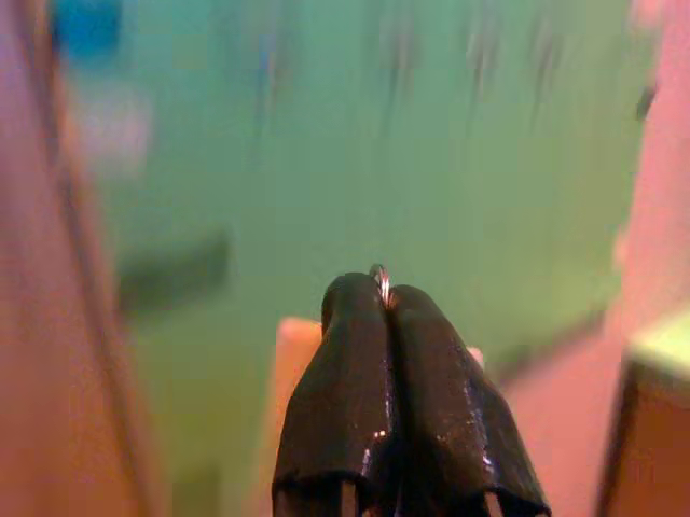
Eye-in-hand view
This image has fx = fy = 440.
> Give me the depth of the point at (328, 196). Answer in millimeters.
Approx. 228 millimeters.
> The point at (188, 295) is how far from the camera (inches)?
Approx. 7.8 inches.
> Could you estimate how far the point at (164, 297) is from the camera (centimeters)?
Approx. 19.2 centimeters.
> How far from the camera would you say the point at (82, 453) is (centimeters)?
Approx. 18.8 centimeters.
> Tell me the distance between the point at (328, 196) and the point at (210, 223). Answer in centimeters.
Approx. 6.2 centimeters.
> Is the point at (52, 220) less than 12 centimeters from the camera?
No.
